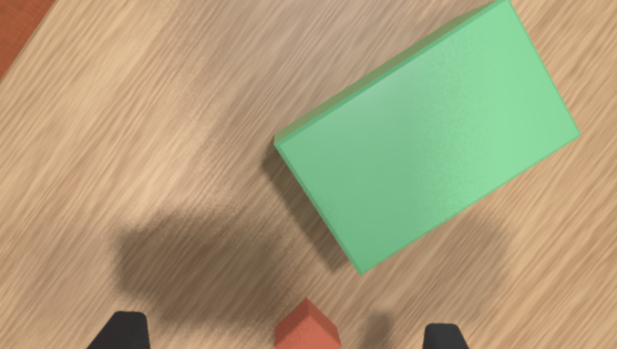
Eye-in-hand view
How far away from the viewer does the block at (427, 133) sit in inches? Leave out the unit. 6.4
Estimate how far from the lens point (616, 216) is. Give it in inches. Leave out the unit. 8.7
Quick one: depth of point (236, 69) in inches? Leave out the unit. 8.0
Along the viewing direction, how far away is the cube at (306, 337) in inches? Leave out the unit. 7.9
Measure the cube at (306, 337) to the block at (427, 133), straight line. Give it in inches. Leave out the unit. 3.7
